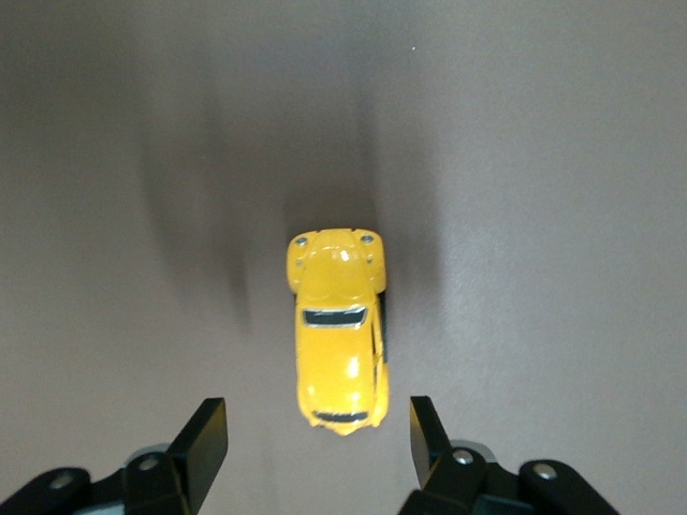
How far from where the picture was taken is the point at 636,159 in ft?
0.617

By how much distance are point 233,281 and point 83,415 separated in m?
0.123

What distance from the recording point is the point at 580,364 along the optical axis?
205 millimetres

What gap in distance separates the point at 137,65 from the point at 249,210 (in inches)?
3.51

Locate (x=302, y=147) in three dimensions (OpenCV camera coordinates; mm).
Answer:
(-21, -54, 201)

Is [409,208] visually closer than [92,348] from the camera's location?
Yes

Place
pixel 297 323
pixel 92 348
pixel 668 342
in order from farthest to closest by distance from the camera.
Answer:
pixel 92 348 > pixel 668 342 > pixel 297 323

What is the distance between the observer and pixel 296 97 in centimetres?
19.8

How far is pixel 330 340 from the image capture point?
6.61 inches

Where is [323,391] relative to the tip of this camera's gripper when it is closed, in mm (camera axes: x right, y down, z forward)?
(1, -4, 11)

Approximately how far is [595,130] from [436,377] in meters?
0.139

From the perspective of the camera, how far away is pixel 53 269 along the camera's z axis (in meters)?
0.223

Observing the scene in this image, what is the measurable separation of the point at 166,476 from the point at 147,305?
13.7 centimetres

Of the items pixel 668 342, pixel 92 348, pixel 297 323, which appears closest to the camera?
pixel 297 323

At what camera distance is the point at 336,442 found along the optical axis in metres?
0.224

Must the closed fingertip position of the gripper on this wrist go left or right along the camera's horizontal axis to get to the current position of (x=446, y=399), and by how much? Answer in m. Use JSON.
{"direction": "right", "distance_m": 0.062}

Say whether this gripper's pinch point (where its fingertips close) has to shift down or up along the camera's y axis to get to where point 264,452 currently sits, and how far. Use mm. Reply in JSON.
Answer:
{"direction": "down", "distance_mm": 47}

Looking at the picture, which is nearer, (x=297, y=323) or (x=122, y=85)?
(x=297, y=323)

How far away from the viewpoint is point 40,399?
9.32 inches

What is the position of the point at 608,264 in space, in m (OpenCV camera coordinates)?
(0.125, 0.003, 0.197)

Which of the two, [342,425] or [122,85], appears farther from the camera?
[122,85]

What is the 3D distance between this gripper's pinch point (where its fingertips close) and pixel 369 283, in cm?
5.4

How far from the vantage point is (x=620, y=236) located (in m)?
0.194

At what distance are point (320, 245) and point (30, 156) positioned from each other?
0.166m

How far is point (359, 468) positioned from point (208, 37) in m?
0.234

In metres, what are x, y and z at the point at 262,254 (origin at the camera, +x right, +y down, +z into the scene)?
(-0.043, -0.002, 0.211)

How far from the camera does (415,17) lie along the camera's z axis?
0.614ft
